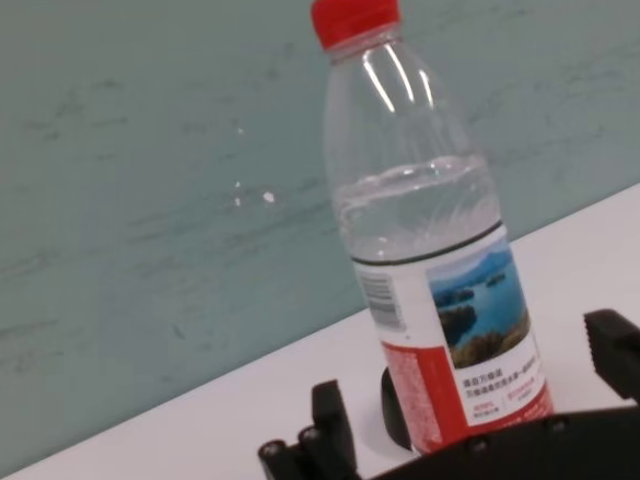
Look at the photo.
How much distance separates the camera from the spot at pixel 193,472? Measure in m. A rough figure will do.
0.40 m.
Depth-wise, the spot at pixel 414,41 or the spot at pixel 195,419: which comes first?
The spot at pixel 195,419.
How far is the spot at pixel 106,131 from me, looking through this camera? Measure in m. A rough figure will do.
0.48 m.
Estimate depth: the spot at pixel 324,85. Measure in m. A rough figure will do.
0.55 m.
Is the spot at pixel 572,442 farther from the camera than the spot at pixel 372,145?
No.
